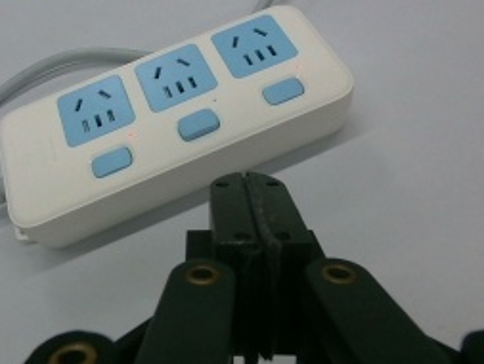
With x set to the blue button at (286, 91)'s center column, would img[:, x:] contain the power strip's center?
no
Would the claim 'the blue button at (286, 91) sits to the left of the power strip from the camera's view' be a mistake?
yes
